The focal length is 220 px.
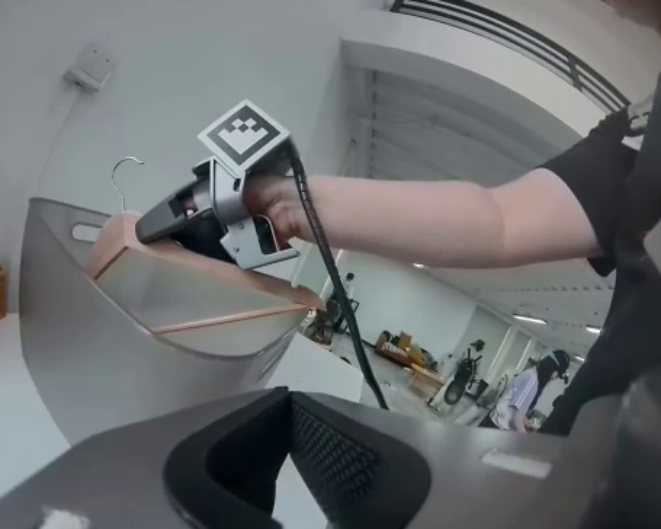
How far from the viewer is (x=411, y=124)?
1.992 metres

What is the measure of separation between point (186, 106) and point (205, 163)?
0.553 meters

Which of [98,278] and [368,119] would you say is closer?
[98,278]

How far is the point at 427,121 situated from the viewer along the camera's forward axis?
6.111ft

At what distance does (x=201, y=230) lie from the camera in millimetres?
216

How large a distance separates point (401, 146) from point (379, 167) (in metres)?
0.641

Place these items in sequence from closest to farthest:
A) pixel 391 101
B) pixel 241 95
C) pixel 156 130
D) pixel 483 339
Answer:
pixel 156 130
pixel 241 95
pixel 391 101
pixel 483 339

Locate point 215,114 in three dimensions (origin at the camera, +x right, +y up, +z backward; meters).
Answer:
(-0.351, 0.505, -0.585)

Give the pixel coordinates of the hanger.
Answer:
(218, 320)

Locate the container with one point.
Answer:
(77, 353)

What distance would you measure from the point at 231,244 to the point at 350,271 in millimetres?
5357

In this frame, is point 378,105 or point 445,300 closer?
point 378,105

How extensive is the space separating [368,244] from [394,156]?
282.7 centimetres

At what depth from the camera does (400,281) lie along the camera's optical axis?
542.0cm

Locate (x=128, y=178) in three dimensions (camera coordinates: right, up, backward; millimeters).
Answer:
(-495, 237, -396)

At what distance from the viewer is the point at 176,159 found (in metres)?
0.519

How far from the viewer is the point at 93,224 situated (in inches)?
8.96

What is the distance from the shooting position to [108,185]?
350 millimetres

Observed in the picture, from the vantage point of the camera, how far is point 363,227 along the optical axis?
0.218 metres
